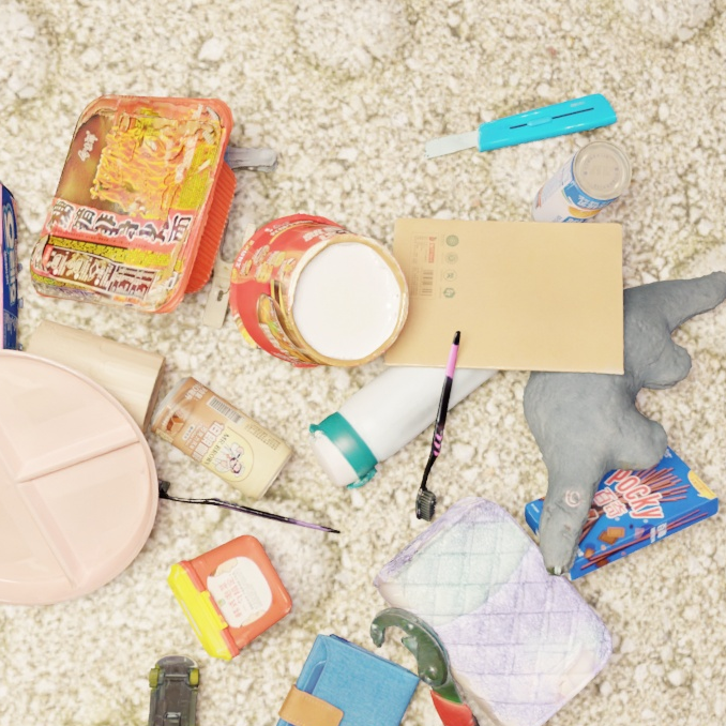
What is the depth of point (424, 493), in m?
0.861
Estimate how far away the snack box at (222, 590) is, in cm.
83.8
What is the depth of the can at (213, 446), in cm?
85.7
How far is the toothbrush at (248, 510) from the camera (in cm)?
87.7
